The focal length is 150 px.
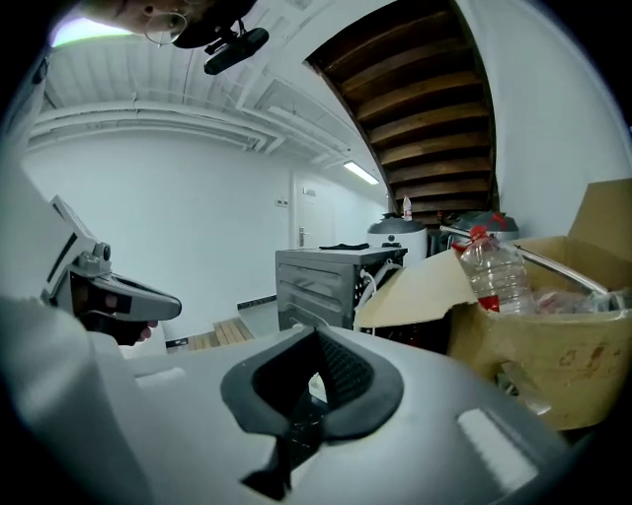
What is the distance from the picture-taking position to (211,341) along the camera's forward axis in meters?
1.336

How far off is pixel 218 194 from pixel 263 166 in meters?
0.800

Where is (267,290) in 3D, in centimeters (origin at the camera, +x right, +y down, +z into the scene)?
(-73.2, 59.9, 212.7)

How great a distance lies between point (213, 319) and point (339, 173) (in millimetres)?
3626

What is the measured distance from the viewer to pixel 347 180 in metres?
3.396

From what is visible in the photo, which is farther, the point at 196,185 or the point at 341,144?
the point at 341,144

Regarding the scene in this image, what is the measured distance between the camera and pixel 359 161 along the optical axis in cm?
281.9

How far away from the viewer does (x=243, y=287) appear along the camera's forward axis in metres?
1.879

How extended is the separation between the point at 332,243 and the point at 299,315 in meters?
2.476

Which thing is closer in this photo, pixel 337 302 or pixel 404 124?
pixel 337 302

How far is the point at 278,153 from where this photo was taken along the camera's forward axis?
6.971 feet

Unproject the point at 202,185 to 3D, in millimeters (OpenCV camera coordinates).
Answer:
(-1358, -781, 1449)

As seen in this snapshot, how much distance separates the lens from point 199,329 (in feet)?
4.759

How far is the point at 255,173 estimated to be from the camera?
6.233 feet

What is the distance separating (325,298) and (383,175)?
172.0cm

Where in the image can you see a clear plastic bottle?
(496, 275)

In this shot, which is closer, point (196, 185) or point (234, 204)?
point (196, 185)

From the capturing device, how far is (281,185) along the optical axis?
2215 mm
